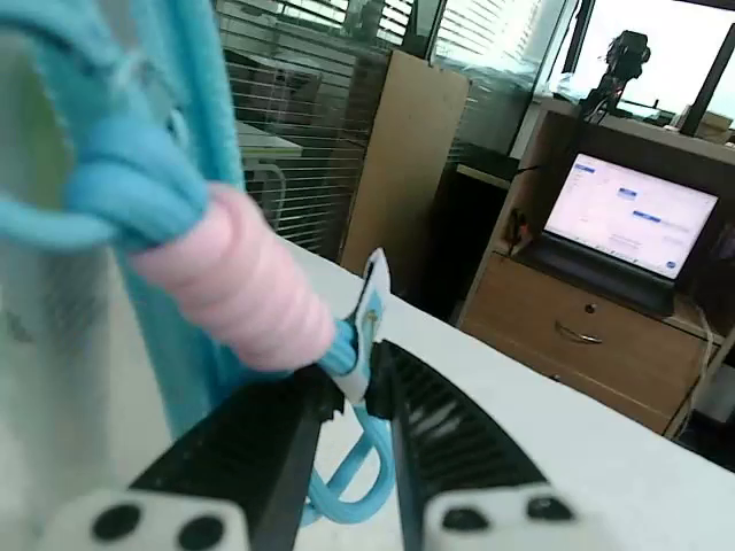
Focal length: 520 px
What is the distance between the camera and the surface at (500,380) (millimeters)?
Around 485mm.
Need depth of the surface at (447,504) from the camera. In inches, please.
Around 3.1in.
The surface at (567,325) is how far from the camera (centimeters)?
Around 124.3cm.
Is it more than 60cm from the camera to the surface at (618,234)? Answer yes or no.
Yes.
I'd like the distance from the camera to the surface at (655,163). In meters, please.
Around 1.273m.
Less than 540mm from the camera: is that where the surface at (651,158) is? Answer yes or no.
No.
